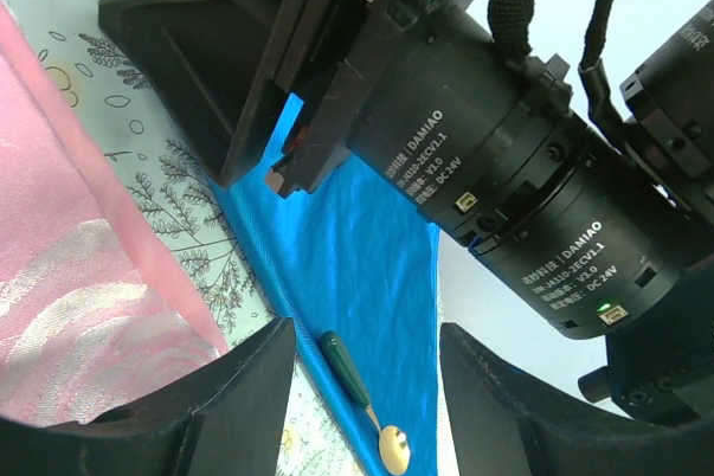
- the blue cloth near (343, 255) ahead of fingertips along the approach axis: 150 mm
- sideways offset of the blue cloth near (343, 255) from fingertips: Left by 19 mm
- depth to the spoon: 386 mm
